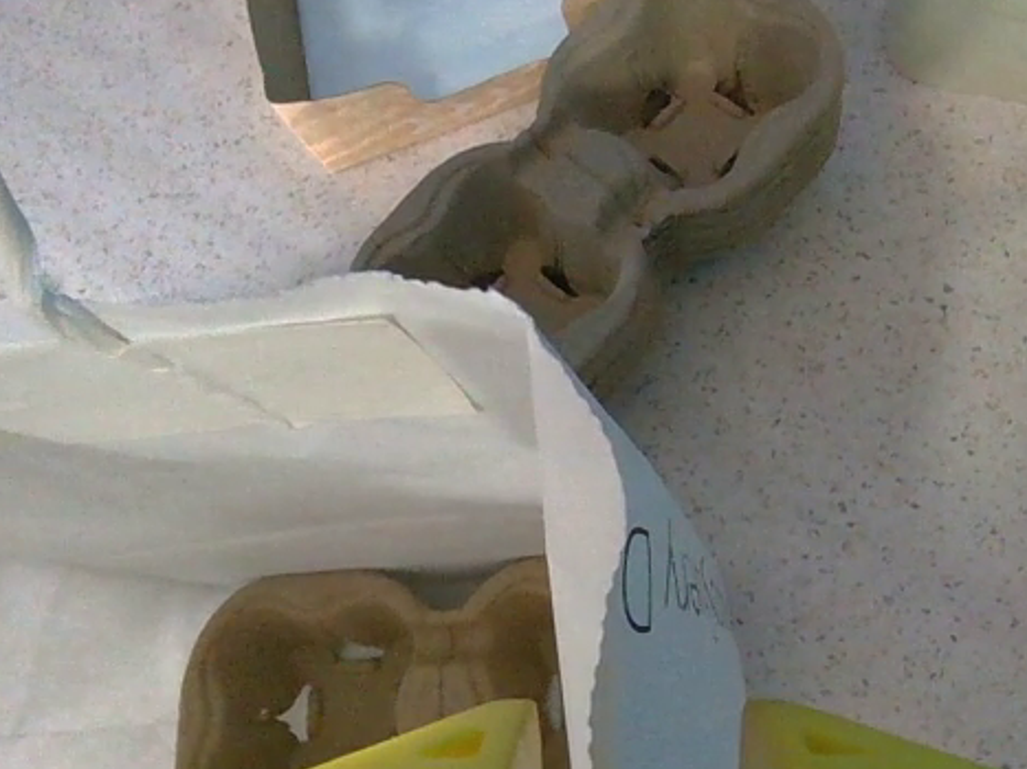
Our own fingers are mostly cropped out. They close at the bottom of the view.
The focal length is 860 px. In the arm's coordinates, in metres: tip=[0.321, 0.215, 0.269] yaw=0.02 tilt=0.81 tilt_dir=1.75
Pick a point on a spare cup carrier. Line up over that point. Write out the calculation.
Spare cup carrier: pixel (623, 172)
Where the gripper would land: (748, 729)
Offset right in the picture ≈ -0.031 m
Offset up in the picture ≈ 0.194 m
Picture right, in the arm's axes = (cos(yaw), sin(yaw)) = (cos(0.02), sin(0.02)) = (1.000, 0.020)
Picture up, in the arm's axes = (-sin(yaw), cos(yaw)) = (-0.020, 1.000)
Move = offset right × picture right + offset up × picture up = -0.031 × (1.000, 0.020) + 0.194 × (-0.020, 1.000) = (-0.035, 0.193) m
New position = tip + move = (0.321, 0.215) + (-0.035, 0.193) = (0.286, 0.408) m
Distance to move = √((-0.035)² + 0.193²) = 0.196 m
Lined up before moving (within 0.02 m)? 0.196 ≥ 0.02, so no
